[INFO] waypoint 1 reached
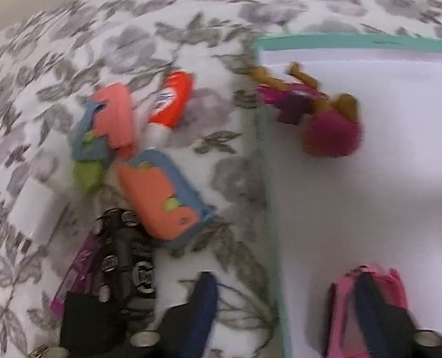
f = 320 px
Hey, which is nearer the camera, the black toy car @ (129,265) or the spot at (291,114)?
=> The black toy car @ (129,265), I think.
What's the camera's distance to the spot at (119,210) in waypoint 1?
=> Roughly 20 cm from the viewpoint.
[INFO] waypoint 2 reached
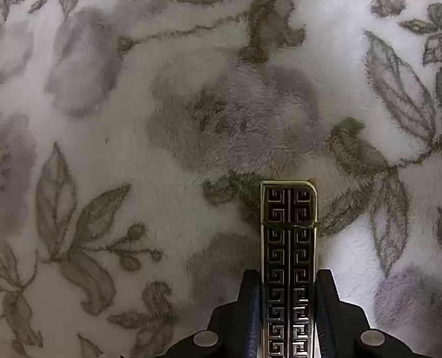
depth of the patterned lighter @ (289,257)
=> Estimated at 11 cm.
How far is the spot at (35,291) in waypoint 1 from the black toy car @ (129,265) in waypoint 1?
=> ~11 cm
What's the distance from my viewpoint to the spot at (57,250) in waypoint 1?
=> Approximately 22 cm.
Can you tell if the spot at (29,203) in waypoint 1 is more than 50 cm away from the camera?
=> No.
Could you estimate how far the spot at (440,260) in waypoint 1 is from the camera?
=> Roughly 17 cm from the viewpoint.
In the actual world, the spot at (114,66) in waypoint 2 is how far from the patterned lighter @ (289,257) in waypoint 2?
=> Roughly 12 cm.
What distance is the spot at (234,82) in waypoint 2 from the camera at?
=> 13 cm from the camera.
